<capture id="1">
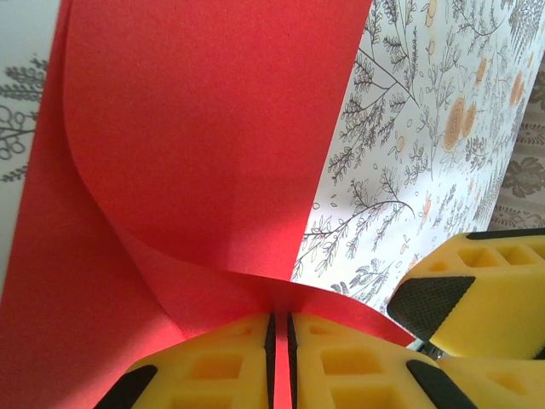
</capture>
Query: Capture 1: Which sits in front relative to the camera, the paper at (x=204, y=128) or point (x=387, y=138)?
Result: The paper at (x=204, y=128).
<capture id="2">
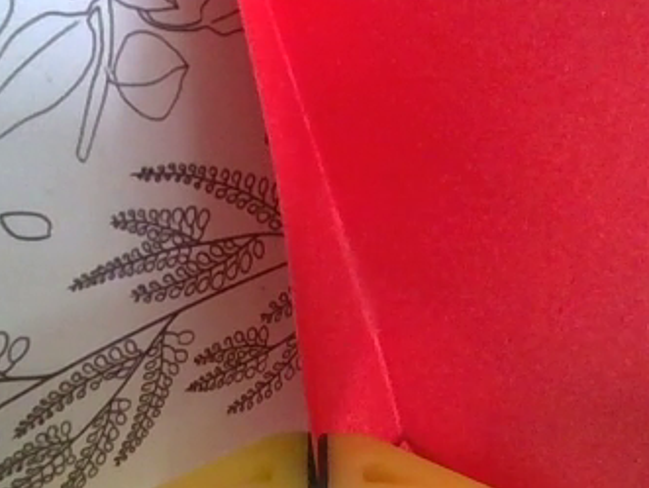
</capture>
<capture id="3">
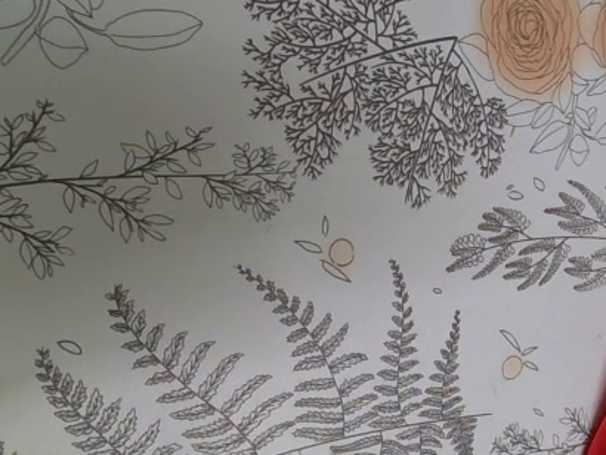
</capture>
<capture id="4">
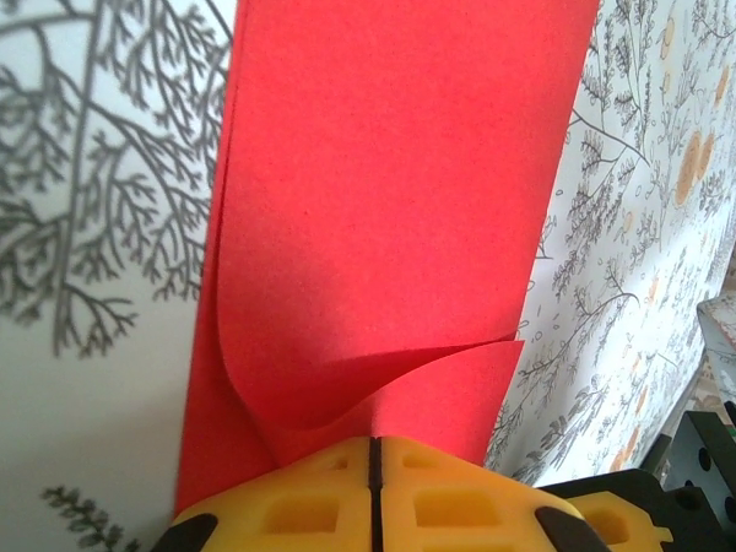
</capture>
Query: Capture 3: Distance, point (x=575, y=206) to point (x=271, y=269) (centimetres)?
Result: ~10.8 cm.
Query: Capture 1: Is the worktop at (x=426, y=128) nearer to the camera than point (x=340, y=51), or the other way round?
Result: Point (x=340, y=51).
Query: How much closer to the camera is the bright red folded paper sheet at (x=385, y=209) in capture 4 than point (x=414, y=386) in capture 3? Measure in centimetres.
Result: 7.8 cm.
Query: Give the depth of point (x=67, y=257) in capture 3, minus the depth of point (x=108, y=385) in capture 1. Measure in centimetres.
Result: 3.4 cm.
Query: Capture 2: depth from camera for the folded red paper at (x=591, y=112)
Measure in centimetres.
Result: ~7.8 cm.
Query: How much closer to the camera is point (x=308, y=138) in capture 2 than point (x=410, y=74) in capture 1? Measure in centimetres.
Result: 8.5 cm.
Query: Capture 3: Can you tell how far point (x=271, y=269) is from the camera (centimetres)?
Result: ~14.1 cm.
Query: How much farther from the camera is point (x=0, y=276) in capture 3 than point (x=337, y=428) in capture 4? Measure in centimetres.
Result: 3.0 cm.
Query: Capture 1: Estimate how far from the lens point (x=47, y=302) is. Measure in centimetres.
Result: ~7.0 cm.
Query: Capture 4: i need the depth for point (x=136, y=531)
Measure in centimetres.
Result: ~6.1 cm.
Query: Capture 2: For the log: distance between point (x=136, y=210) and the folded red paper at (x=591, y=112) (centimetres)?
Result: ~5.0 cm.
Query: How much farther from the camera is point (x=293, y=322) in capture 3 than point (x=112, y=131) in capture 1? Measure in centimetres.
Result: 7.4 cm.
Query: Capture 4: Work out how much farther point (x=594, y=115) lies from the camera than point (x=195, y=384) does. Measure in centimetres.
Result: ~7.8 cm.
